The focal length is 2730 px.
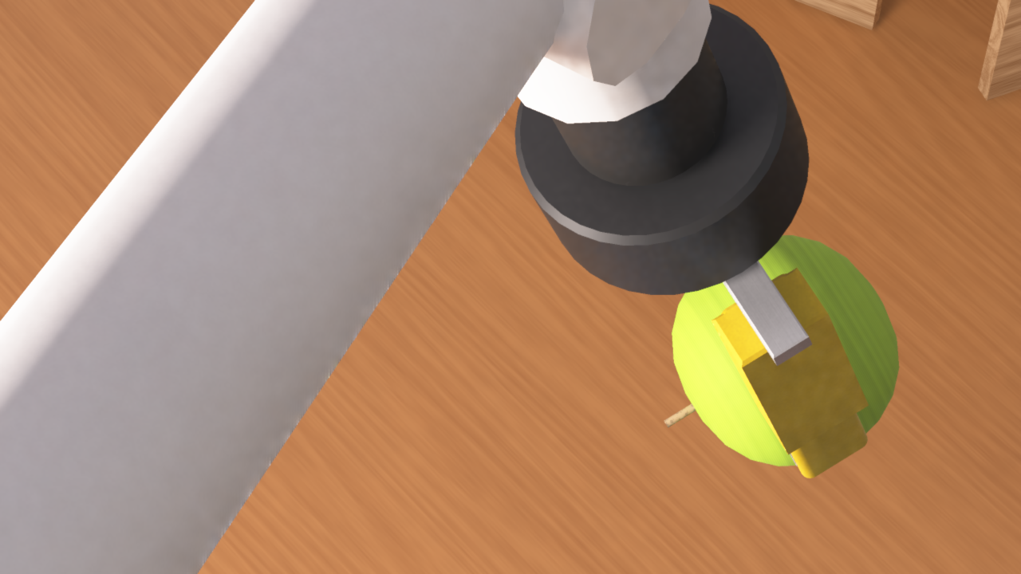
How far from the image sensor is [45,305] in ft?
1.561

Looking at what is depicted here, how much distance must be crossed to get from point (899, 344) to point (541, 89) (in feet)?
4.532

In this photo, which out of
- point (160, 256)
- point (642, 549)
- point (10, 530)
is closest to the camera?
point (10, 530)

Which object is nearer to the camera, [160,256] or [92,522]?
[92,522]

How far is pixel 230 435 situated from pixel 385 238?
2.29 inches

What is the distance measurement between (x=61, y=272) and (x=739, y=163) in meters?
0.246

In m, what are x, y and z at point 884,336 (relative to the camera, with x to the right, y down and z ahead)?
(0.112, 0.015, 0.820)

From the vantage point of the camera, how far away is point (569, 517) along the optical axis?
190.4 cm

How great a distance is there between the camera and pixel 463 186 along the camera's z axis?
2.066 m

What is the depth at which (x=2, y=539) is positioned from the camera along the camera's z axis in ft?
1.440

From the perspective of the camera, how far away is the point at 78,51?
2138mm

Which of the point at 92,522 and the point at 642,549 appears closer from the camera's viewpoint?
the point at 92,522

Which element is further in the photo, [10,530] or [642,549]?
[642,549]

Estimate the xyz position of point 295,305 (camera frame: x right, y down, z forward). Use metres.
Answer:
(-0.038, 0.003, 0.489)

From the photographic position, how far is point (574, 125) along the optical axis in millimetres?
665

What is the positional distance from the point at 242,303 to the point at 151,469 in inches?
1.47

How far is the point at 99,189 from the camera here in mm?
2063

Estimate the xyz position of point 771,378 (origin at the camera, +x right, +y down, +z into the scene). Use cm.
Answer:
(6.9, 2.4, 72.2)

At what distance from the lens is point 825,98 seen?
2.115 m

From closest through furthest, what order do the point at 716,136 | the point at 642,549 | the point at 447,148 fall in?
the point at 447,148, the point at 716,136, the point at 642,549

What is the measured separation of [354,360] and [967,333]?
446 mm

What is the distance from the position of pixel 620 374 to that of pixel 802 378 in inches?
48.87

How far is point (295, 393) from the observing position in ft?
1.611
